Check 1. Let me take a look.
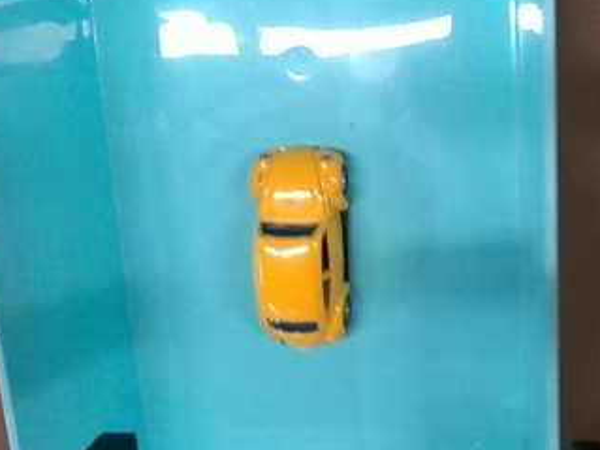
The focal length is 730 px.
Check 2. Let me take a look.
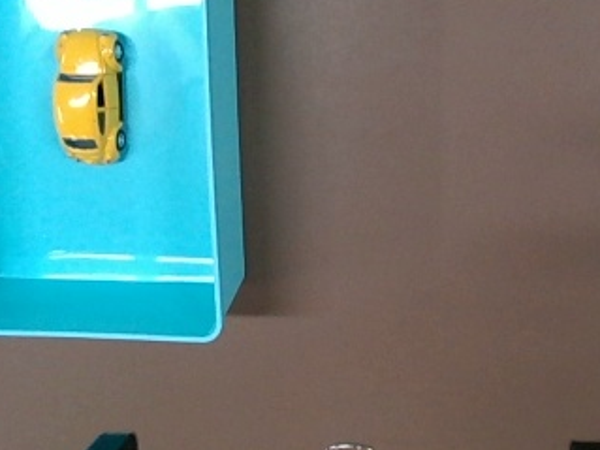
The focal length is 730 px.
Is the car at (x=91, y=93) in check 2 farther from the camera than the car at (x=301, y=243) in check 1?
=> Yep.
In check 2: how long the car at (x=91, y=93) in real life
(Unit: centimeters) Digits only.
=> 10.1
